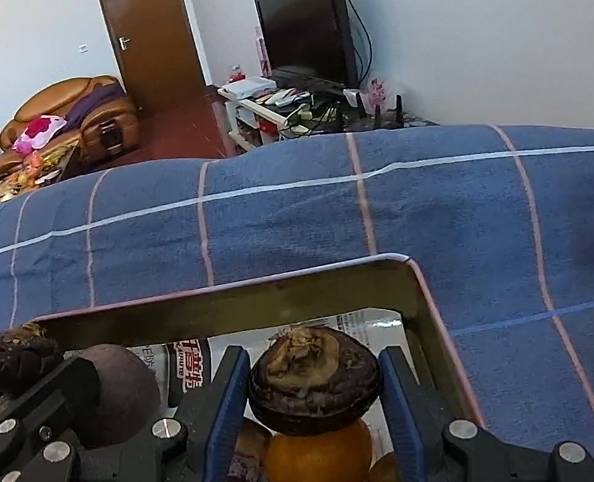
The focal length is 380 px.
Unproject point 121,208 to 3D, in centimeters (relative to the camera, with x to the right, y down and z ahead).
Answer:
(-11.4, -2.2, 22.7)

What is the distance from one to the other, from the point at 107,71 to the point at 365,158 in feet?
13.92

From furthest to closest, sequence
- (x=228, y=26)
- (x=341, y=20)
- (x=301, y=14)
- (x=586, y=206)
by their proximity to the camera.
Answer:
(x=228, y=26), (x=301, y=14), (x=341, y=20), (x=586, y=206)

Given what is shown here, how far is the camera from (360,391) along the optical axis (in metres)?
0.10

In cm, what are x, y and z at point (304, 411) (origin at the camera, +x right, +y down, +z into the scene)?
(0.2, 4.7, 9.8)

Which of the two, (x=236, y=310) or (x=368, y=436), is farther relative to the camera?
(x=236, y=310)

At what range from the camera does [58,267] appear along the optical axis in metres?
0.23

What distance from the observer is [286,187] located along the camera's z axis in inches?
8.04

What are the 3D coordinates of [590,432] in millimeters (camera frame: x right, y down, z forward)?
(121, 78, 107)

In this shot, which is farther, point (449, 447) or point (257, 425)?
point (257, 425)

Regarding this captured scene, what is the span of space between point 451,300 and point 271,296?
3.53 inches

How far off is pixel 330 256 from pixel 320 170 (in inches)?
1.92

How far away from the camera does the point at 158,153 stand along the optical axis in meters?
2.83

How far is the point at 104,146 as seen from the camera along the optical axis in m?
2.83

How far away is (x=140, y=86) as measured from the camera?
3686 millimetres

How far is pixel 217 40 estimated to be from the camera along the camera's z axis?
10.279ft

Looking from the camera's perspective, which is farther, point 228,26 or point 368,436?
point 228,26

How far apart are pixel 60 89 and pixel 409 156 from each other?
400.1 cm

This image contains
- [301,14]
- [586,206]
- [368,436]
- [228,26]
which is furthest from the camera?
[228,26]

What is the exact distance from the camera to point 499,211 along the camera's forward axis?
176 millimetres

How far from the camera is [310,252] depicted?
195 mm

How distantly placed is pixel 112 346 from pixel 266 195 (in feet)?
0.36
